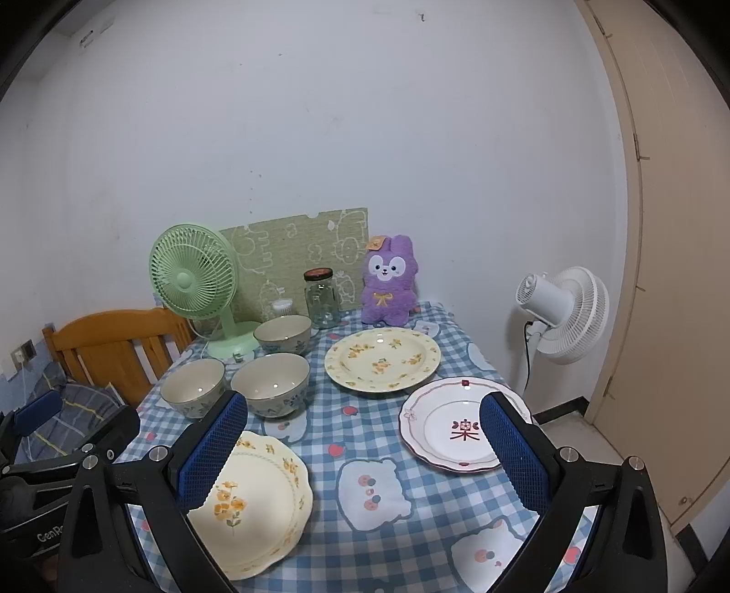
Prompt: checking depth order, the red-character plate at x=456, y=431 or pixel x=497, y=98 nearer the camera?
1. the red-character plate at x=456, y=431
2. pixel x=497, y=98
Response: 1.

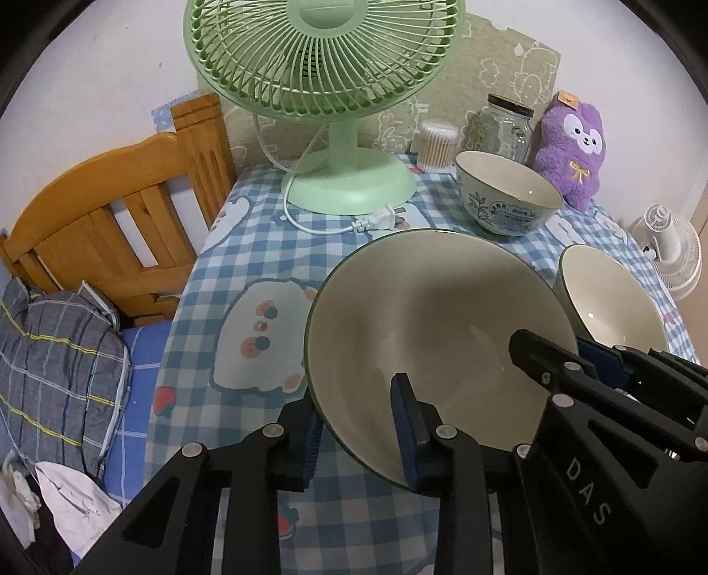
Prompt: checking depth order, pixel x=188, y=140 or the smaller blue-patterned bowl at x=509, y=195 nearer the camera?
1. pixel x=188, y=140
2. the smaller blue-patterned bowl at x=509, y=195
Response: 2.

